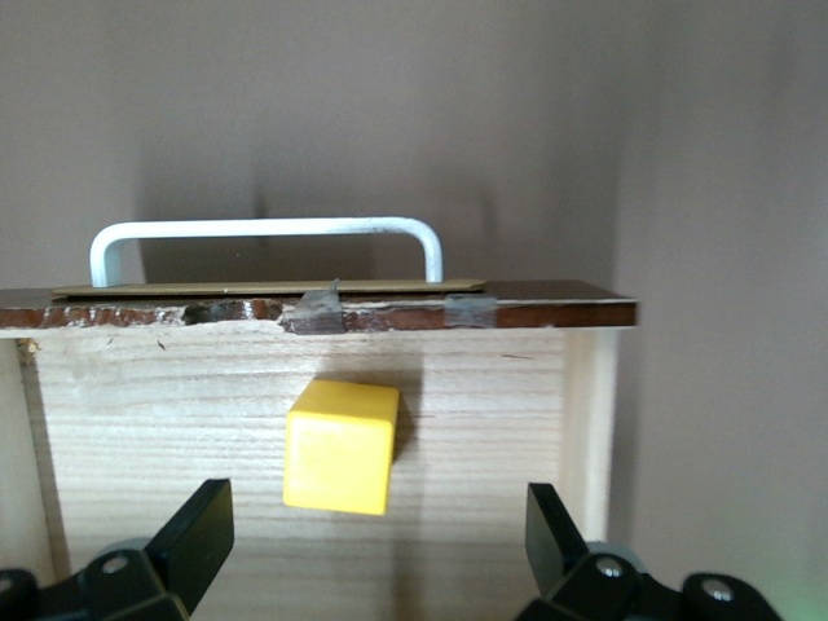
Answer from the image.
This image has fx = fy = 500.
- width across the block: 2.0 inches
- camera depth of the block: 9.2 inches
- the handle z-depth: 9.0 inches
